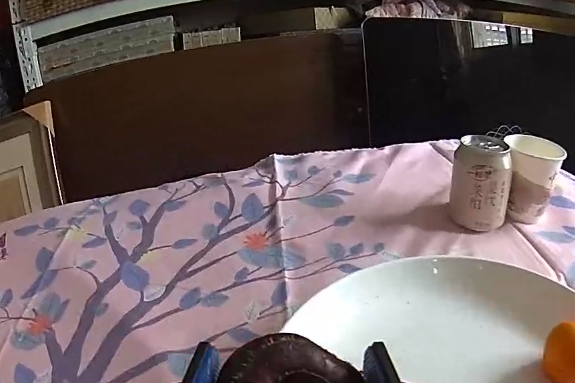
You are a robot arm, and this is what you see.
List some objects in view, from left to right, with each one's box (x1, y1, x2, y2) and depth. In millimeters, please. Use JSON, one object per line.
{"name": "silver beverage can", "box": [449, 135, 512, 232], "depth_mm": 370}
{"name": "white paper cup", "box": [504, 134, 567, 224], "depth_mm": 361}

